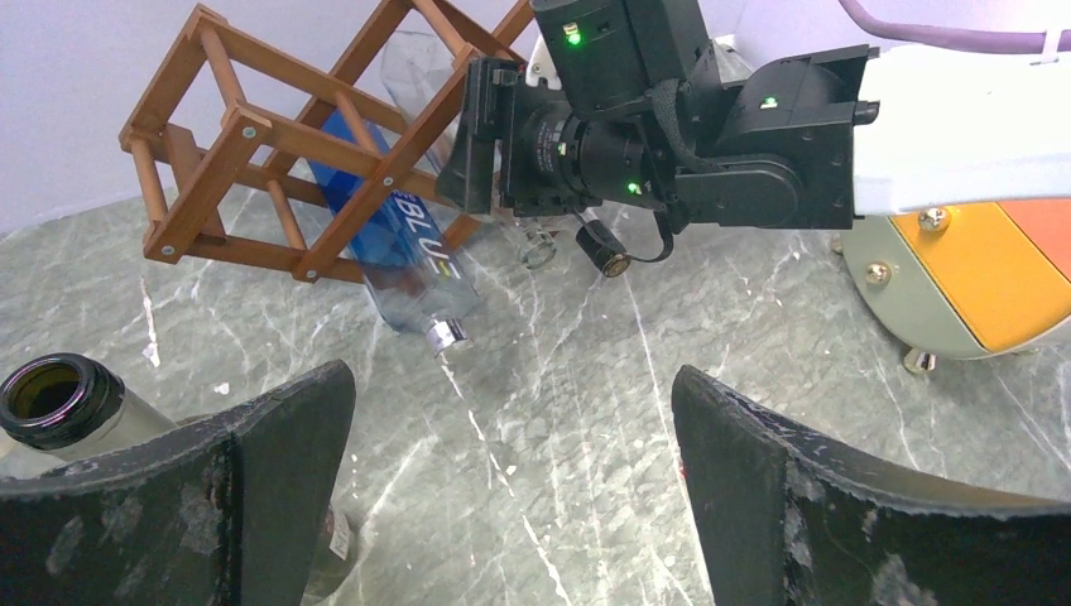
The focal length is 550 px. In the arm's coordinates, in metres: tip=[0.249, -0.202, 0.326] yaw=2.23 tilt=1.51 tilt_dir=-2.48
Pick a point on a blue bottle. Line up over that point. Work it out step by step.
Blue bottle: pixel (418, 283)
Spot straight below the gripper: (488, 576)
Gap right in the picture ≈ -0.069 m
Gap up in the picture ≈ 0.189 m
Picture right, in the arm's axes = (cos(yaw), sin(yaw)) = (cos(2.23), sin(2.23)) = (-0.612, 0.790)
Picture up, in the arm's axes = (-sin(yaw), cos(yaw)) = (-0.790, -0.612)
Move = gap right × picture right + gap up × picture up = -0.069 × (-0.612, 0.790) + 0.189 × (-0.790, -0.612) = (-0.107, -0.170) m
Target = tip + move = (0.249, -0.202) + (-0.107, -0.170) = (0.142, -0.372) m
Distance to move = √((-0.107)² + (-0.170)²) = 0.201 m
Lined up to begin with (within 0.02 m)? 0.201 ≥ 0.02, so no
